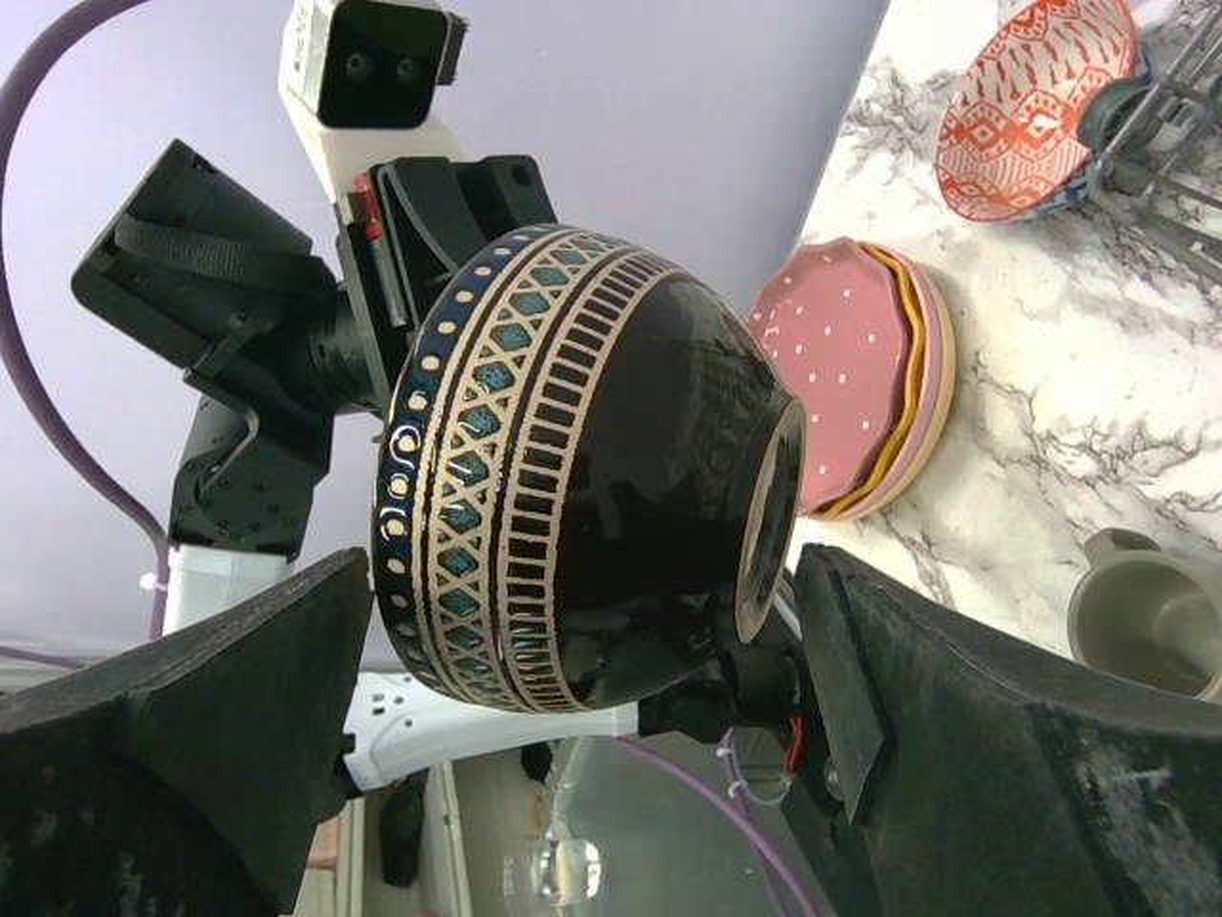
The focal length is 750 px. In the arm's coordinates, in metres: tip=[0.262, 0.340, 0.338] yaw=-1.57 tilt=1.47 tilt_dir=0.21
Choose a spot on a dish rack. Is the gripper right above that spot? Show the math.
Dish rack: at (1152, 132)
Going straight down, the gripper lands at: (587, 562)
Offset right in the image ≈ 0.030 m
Offset up in the image ≈ 0.209 m
Image right, in the arm's axes = (cos(yaw), sin(yaw)) = (cos(-1.57), sin(-1.57)) = (0.001, -1.000)
Image up, in the arm's axes = (-sin(yaw), cos(yaw)) = (1.000, 0.001)
Move = offset right × image right + offset up × image up = 0.030 × (0.001, -1.000) + 0.209 × (1.000, 0.001) = (0.209, -0.030) m
Target = tip + move = (0.262, 0.340) + (0.209, -0.030) = (0.471, 0.310) m
Distance to move = √(0.209² + (-0.030)²) = 0.211 m
Lined up (within 0.02 m)? 0.211 ≥ 0.02, so no
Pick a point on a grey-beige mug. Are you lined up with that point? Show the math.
Grey-beige mug: at (1148, 606)
Going straight down, the gripper lands at: (587, 562)
Offset right in the image ≈ -0.069 m (as if seen from straight overhead; perspective puts the point's pixel right of the landing spot)
Offset up in the image ≈ 0.041 m (as if seen from straight overhead; perspective puts the point's pixel below the landing spot)
Image right, in the arm's axes = (cos(yaw), sin(yaw)) = (cos(-1.57), sin(-1.57)) = (0.001, -1.000)
Image up, in the arm's axes = (-sin(yaw), cos(yaw)) = (1.000, 0.001)
Move = offset right × image right + offset up × image up = -0.069 × (0.001, -1.000) + 0.041 × (1.000, 0.001) = (0.041, 0.069) m
Target = tip + move = (0.262, 0.340) + (0.041, 0.069) = (0.303, 0.409) m
Distance to move = √(0.041² + 0.069²) = 0.080 m
Lined up (within 0.02 m)? 0.080 ≥ 0.02, so no
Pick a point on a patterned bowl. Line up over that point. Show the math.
Patterned bowl: at (592, 459)
Going straight down, the gripper lands at: (587, 562)
Offset right in the image ≈ 0.028 m
Offset up in the image ≈ 0.008 m
Image right, in the arm's axes = (cos(yaw), sin(yaw)) = (cos(-1.57), sin(-1.57)) = (0.001, -1.000)
Image up, in the arm's axes = (-sin(yaw), cos(yaw)) = (1.000, 0.001)
Move = offset right × image right + offset up × image up = 0.028 × (0.001, -1.000) + 0.008 × (1.000, 0.001) = (0.008, -0.028) m
Target = tip + move = (0.262, 0.340) + (0.008, -0.028) = (0.270, 0.312) m
Distance to move = √(0.008² + (-0.028)²) = 0.029 m
Lined up before moving (within 0.02 m)? 0.029 ≥ 0.02, so no
